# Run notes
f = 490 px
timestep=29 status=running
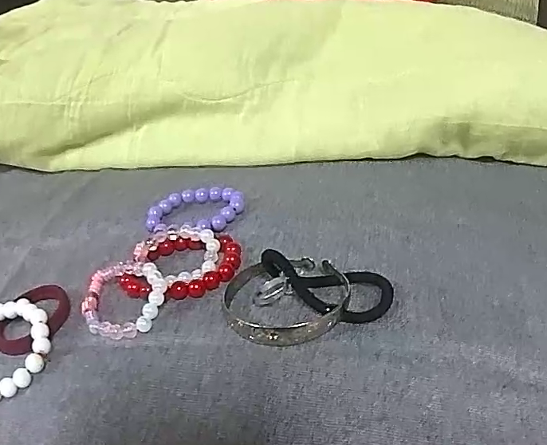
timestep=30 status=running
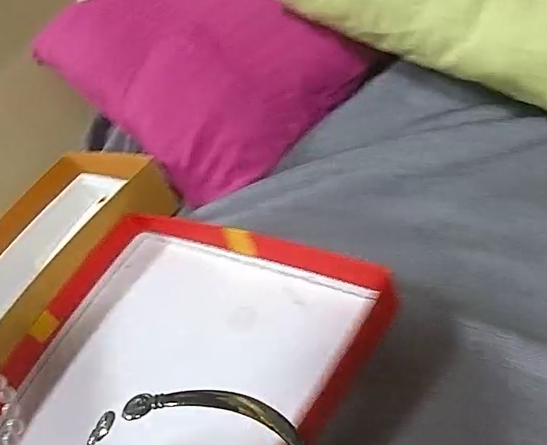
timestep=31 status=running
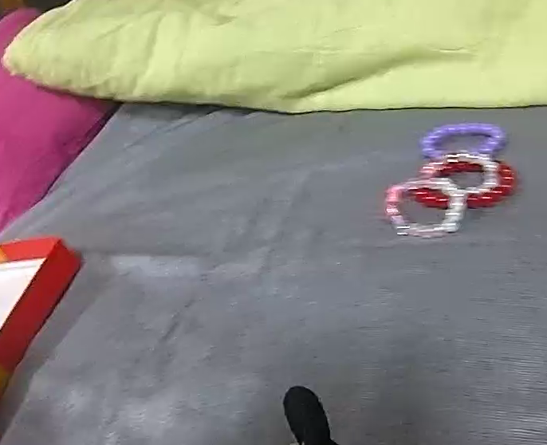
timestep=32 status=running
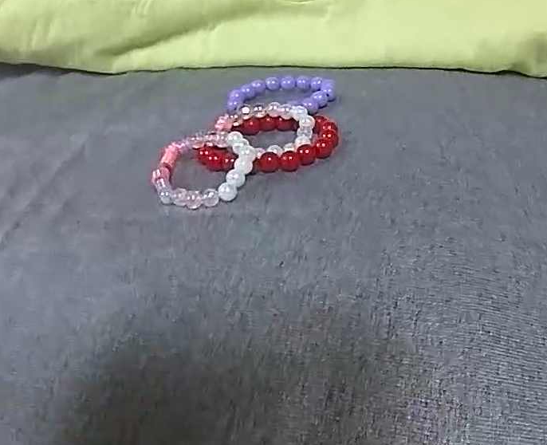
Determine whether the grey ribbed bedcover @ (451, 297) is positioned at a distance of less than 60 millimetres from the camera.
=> no
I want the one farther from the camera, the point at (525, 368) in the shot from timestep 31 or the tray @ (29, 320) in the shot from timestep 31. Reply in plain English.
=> As for the point at (525, 368) in the shot from timestep 31 and the tray @ (29, 320) in the shot from timestep 31, the farther away is the tray @ (29, 320) in the shot from timestep 31.
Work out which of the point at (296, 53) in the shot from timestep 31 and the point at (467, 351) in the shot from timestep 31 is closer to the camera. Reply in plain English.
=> Comparing the point at (296, 53) in the shot from timestep 31 with the point at (467, 351) in the shot from timestep 31, the nearer to the camera is the point at (467, 351) in the shot from timestep 31.
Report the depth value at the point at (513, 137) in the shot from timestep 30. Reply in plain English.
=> The depth of the point at (513, 137) in the shot from timestep 30 is 368 millimetres.
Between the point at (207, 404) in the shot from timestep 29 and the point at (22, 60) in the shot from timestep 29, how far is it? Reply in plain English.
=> A straight line from the point at (22, 60) in the shot from timestep 29 to the point at (207, 404) in the shot from timestep 29 would be 382 millimetres long.
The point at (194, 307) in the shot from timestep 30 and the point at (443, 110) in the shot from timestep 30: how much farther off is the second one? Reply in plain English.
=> Behind the point at (194, 307) in the shot from timestep 30, at a greater camera distance, sits the point at (443, 110) in the shot from timestep 30, by 95 millimetres.
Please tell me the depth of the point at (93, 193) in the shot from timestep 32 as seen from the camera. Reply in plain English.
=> The depth at the point at (93, 193) in the shot from timestep 32 is 235 millimetres.
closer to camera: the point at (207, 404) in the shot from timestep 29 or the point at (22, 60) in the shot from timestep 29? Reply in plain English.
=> Of the point at (207, 404) in the shot from timestep 29 and the point at (22, 60) in the shot from timestep 29, nearest the camera position is the point at (207, 404) in the shot from timestep 29.
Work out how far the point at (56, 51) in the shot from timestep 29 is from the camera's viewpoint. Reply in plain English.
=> The point at (56, 51) in the shot from timestep 29 has a depth from the camera of 412 millimetres.
